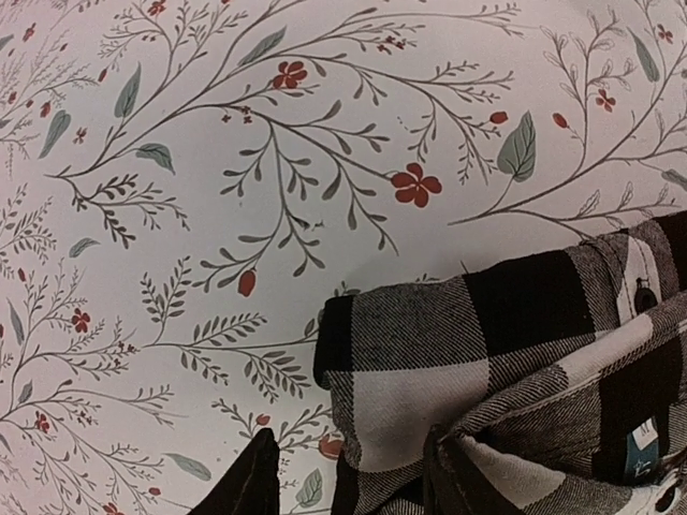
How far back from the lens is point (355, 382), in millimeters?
~98 millimeters.
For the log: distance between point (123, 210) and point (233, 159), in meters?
~0.06 meters.
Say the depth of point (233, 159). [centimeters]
~15 centimeters.
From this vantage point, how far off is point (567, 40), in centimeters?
~14 centimeters.
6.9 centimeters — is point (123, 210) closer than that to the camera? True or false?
False.
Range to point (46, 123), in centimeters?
~16 centimeters.
